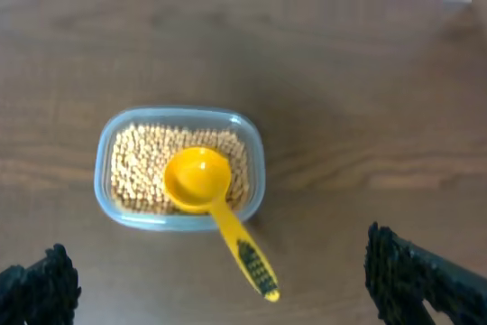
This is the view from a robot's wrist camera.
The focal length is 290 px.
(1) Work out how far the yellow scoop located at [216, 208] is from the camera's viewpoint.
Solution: about 26.4 cm
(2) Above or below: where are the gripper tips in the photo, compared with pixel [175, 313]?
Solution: above
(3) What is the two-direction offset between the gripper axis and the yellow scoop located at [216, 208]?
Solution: 0.6 cm to the right, then 7.7 cm down
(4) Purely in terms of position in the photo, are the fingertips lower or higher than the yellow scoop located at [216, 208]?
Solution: lower
